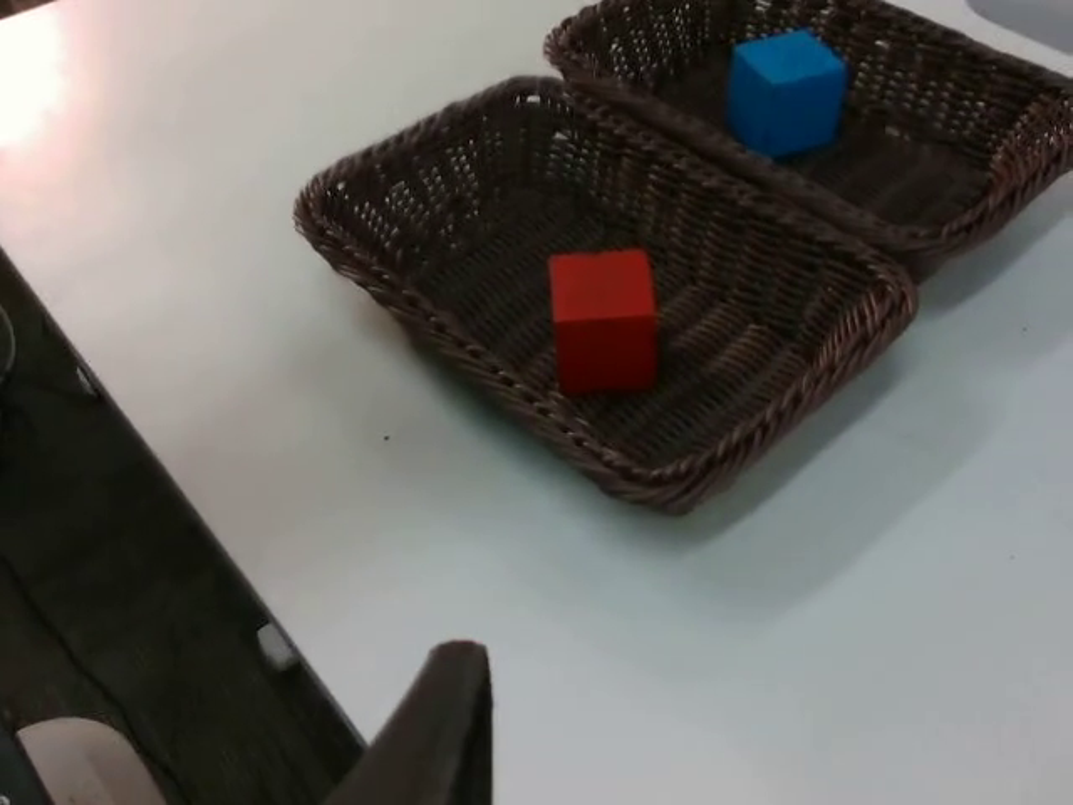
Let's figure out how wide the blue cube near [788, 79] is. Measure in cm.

6.8

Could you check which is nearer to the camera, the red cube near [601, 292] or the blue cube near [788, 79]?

red cube

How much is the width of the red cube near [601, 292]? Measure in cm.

4.9

